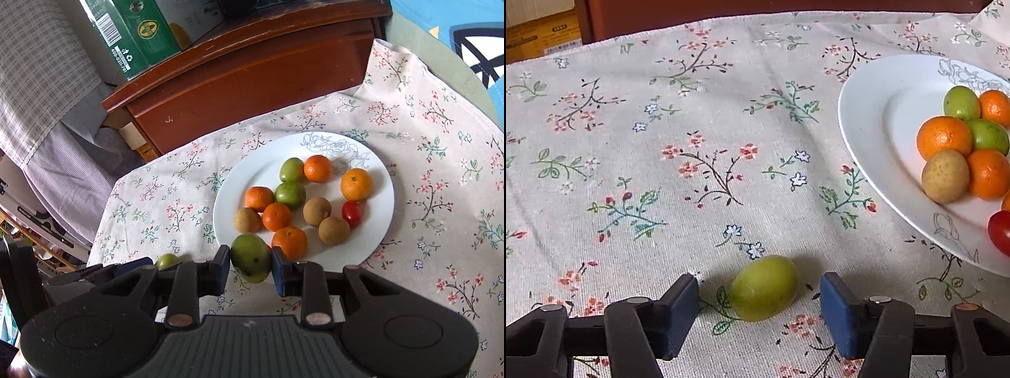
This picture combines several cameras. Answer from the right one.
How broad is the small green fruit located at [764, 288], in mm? Around 31 millimetres, I'd say.
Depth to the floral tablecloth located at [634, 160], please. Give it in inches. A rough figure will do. Roughly 9 inches from the viewpoint.
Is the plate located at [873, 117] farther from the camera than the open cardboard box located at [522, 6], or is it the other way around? It's the open cardboard box.
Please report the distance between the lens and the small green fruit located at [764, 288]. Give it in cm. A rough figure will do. Maybe 15 centimetres.
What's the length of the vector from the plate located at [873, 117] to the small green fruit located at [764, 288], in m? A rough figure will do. Approximately 0.14 metres.
